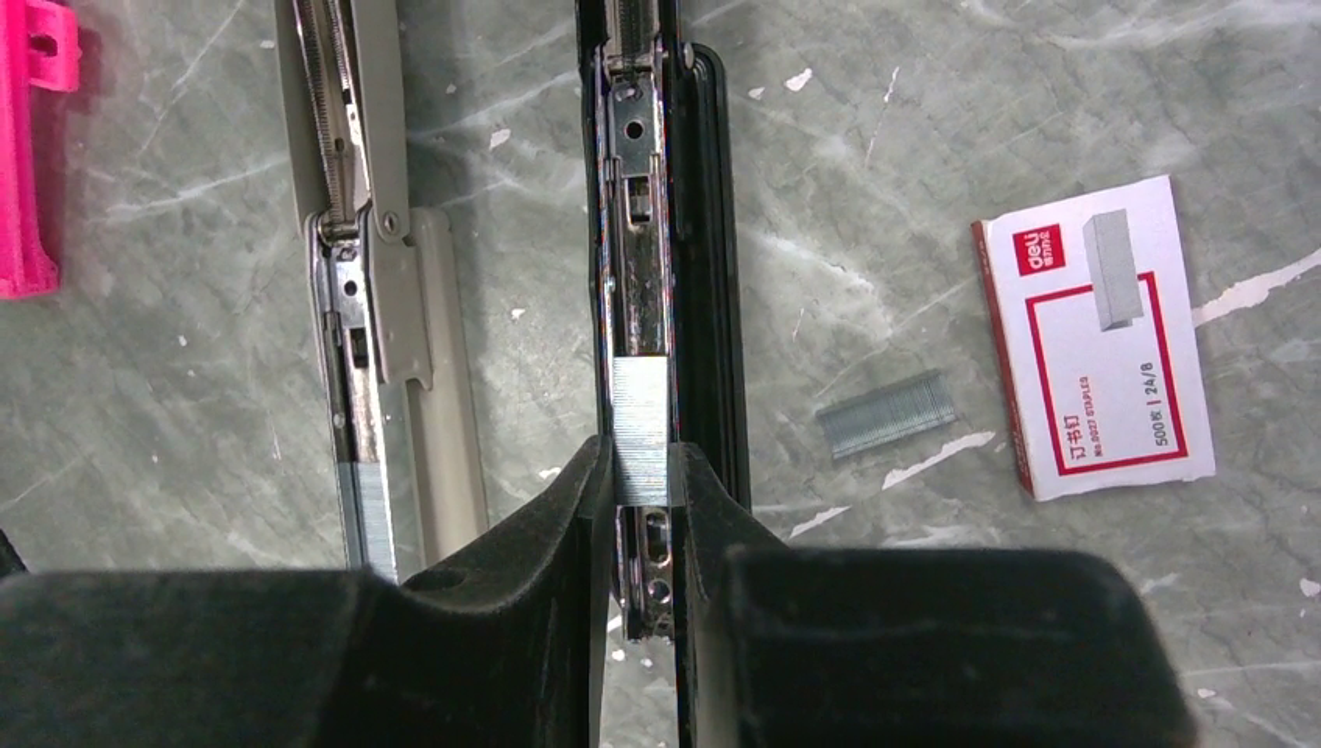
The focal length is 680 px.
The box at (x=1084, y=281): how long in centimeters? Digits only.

6.6

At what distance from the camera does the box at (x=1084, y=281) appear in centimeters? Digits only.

15.1

